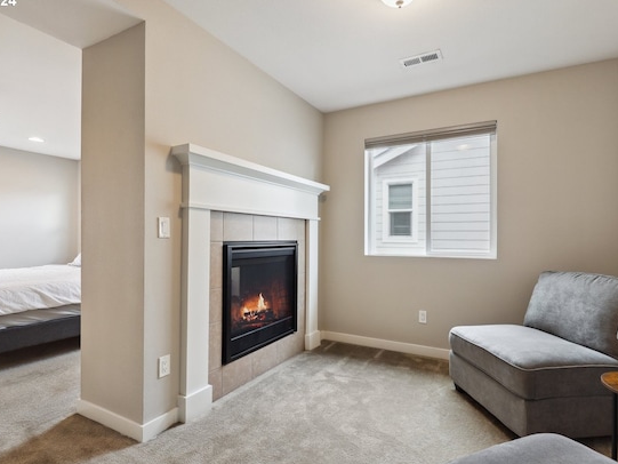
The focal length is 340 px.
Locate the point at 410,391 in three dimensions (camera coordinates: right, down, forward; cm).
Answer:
(76, 118, 244)

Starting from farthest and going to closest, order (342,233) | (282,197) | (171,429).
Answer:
(342,233)
(282,197)
(171,429)

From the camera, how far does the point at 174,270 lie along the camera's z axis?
6.99 ft

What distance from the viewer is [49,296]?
3.35m

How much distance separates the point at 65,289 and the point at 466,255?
391 cm

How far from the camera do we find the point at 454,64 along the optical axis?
8.59 ft

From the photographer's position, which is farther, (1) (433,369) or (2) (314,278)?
(2) (314,278)

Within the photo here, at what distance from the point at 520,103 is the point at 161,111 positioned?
278cm

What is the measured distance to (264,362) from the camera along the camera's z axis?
2.84 meters

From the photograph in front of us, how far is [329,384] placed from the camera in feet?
8.47

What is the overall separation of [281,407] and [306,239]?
1.61 m

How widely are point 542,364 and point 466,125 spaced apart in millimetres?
2082

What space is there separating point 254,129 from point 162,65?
2.81 ft

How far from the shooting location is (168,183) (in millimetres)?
2103

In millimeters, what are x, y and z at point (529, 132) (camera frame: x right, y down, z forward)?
(1857, -840, 2722)

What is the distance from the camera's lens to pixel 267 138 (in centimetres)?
295

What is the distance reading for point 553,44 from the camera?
7.51 ft

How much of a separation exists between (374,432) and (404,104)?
9.29 feet

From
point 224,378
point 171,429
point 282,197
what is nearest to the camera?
point 171,429

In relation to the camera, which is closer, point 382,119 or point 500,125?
point 500,125

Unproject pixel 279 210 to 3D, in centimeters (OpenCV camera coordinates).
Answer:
(-25, -18, 294)

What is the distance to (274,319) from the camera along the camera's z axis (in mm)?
3013
